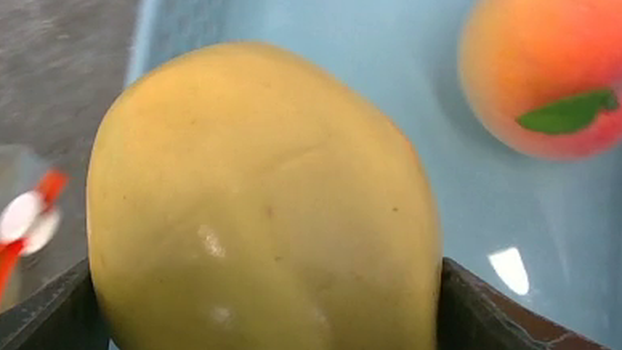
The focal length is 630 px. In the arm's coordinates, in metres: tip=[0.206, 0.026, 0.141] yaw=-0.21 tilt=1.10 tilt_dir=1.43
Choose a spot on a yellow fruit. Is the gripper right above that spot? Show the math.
Yellow fruit: at (265, 231)
Going straight down, the gripper lands at: (269, 265)
Error right in the picture ≈ 0.006 m
Error up in the picture ≈ 0.001 m
Picture right, in the arm's axes = (cos(yaw), sin(yaw)) = (cos(-0.21), sin(-0.21)) = (0.978, -0.208)
Picture up, in the arm's axes = (-sin(yaw), cos(yaw)) = (0.208, 0.978)
Move = error right × picture right + error up × picture up = 0.006 × (0.978, -0.208) + 0.001 × (0.208, 0.978) = (0.006, 0.000) m
Goal = tip + move = (0.206, 0.026) + (0.006, 0.000) = (0.212, 0.026) m
Length of the move = √(0.006² + 0.000²) = 0.006 m
Lined up (within 0.02 m)? 0.006 < 0.02, so yes
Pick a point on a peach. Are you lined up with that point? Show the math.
Peach: at (568, 44)
Going straight down, the gripper lands at: (269, 265)
Error right in the picture ≈ 0.098 m
Error up in the picture ≈ 0.085 m
Picture right, in the arm's axes = (cos(yaw), sin(yaw)) = (cos(-0.21), sin(-0.21)) = (0.978, -0.208)
Picture up, in the arm's axes = (-sin(yaw), cos(yaw)) = (0.208, 0.978)
Move = error right × picture right + error up × picture up = 0.098 × (0.978, -0.208) + 0.085 × (0.208, 0.978) = (0.114, 0.063) m
Goal = tip + move = (0.206, 0.026) + (0.114, 0.063) = (0.320, 0.089) m
Length of the move = √(0.114² + 0.063²) = 0.130 m
Lined up (within 0.02 m)? 0.130 ≥ 0.02, so no
